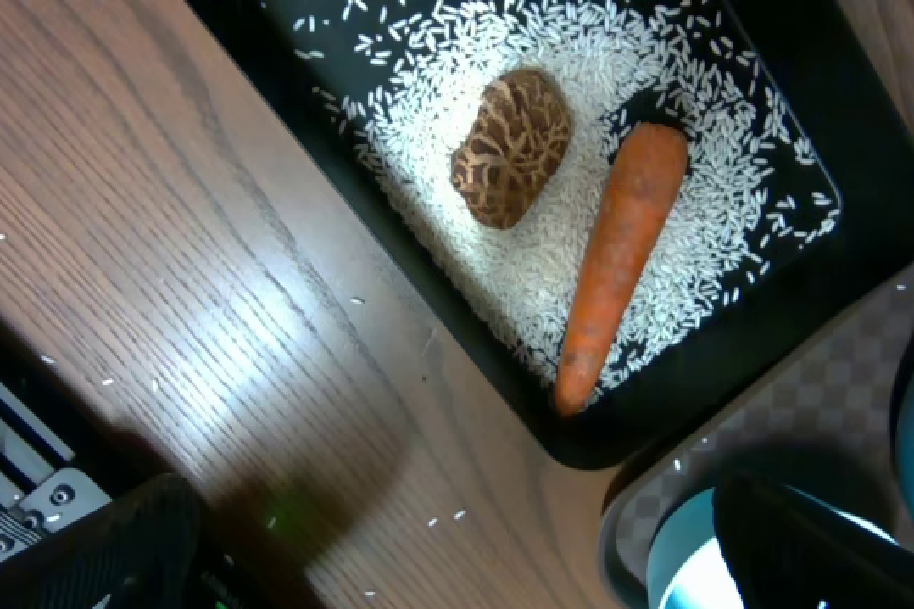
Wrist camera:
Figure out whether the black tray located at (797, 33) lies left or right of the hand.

right

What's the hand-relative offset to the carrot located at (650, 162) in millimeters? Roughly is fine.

76 mm to the right / 28 mm up / 148 mm forward

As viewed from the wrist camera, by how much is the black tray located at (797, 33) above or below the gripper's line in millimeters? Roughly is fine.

75 mm up

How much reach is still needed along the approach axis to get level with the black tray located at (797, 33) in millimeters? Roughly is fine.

168 mm

